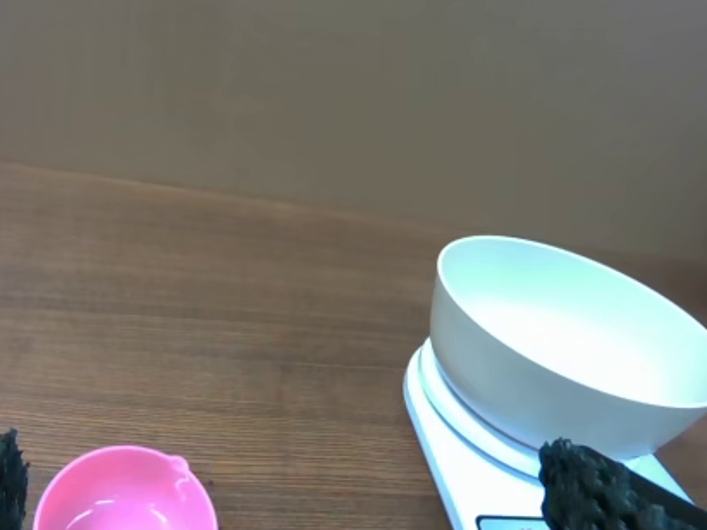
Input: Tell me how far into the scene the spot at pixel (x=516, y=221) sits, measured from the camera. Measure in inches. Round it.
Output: Roughly 28 in from the viewpoint.
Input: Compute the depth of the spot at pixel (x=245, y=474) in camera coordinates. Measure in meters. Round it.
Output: It's about 0.30 m away.
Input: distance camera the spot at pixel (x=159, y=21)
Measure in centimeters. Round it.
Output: About 51 cm from the camera.
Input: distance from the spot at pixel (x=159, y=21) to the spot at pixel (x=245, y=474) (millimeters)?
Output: It's about 425 mm.
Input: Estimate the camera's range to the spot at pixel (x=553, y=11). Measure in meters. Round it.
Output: Somewhere near 0.58 m.
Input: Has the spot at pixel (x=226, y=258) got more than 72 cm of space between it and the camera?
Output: nope
